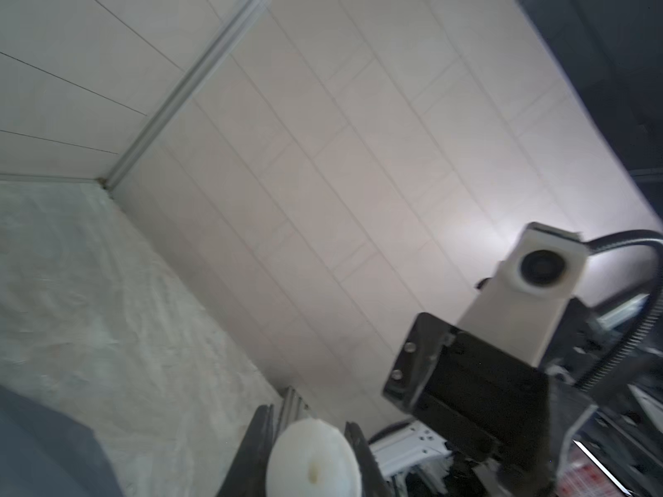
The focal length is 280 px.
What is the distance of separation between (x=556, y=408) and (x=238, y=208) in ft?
2.268

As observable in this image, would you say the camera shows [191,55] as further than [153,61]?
Yes

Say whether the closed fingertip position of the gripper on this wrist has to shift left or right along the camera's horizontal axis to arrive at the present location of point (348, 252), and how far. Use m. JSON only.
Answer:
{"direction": "right", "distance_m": 0.049}

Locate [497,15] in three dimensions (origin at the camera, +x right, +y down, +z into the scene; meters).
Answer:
(0.332, -0.445, 0.647)

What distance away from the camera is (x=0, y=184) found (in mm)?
398

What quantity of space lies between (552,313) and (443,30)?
0.662 metres

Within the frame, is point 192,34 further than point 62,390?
Yes

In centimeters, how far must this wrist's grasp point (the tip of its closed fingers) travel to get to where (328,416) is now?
84.0

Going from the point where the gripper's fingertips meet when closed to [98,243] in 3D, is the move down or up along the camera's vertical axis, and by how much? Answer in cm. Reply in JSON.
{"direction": "up", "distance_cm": 6.5}

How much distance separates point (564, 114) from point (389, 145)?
364mm

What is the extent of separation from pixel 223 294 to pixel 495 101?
79.0 centimetres

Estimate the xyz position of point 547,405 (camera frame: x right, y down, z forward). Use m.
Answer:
(0.110, 0.076, 0.154)

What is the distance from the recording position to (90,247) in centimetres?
47.5

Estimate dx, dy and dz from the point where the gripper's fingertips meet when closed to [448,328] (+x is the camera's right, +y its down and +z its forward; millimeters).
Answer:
(86, -7, 97)

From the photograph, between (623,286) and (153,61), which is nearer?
(153,61)

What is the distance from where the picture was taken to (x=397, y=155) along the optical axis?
0.694 meters

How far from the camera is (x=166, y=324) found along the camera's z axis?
51.9cm

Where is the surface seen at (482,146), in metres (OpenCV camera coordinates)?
(0.335, -0.213, 0.692)

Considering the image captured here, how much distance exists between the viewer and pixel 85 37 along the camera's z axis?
41.7 cm

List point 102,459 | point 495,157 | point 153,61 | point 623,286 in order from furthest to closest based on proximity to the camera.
point 623,286 → point 495,157 → point 153,61 → point 102,459

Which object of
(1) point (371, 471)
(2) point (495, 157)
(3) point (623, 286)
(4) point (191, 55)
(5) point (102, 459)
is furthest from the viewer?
(3) point (623, 286)

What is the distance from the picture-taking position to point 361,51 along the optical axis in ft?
2.145

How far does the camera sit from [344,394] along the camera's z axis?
2.640ft

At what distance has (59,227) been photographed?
0.444 metres

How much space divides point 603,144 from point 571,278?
0.705 m

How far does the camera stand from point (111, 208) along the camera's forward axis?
58.0 centimetres

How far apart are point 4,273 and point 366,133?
698 millimetres
